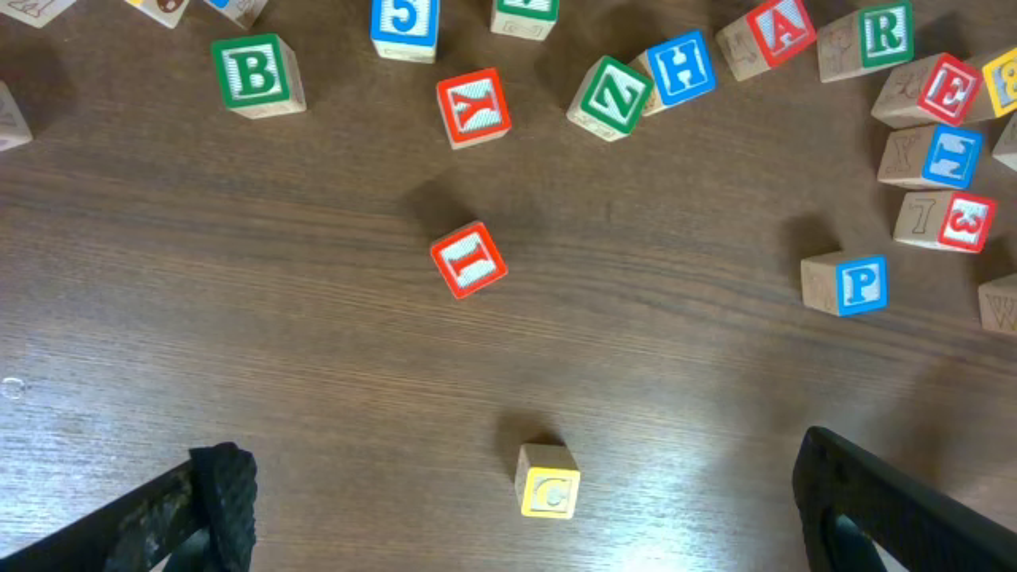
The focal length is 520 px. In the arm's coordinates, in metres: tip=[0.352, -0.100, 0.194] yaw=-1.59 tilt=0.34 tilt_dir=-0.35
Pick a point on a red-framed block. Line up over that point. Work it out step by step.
Red-framed block: pixel (464, 253)
Going straight down, the gripper lands at: (465, 299)
Gap right in the image ≈ -0.002 m
Gap up in the image ≈ 0.028 m
Image right, in the arm's axes = (cos(yaw), sin(yaw)) = (cos(-1.59), sin(-1.59)) = (-0.019, -1.000)
Image up, in the arm's axes = (-sin(yaw), cos(yaw)) = (1.000, -0.019)
Move = gap right × image right + gap up × image up = -0.002 × (-0.019, -1.000) + 0.028 × (1.000, -0.019) = (0.028, 0.001) m
New position = tip + move = (0.352, -0.100) + (0.028, 0.001) = (0.380, -0.099) m
Distance to move = √(0.028² + 0.001²) = 0.028 m
Lined up before moving (within 0.02 m)? 0.028 ≥ 0.02, so no
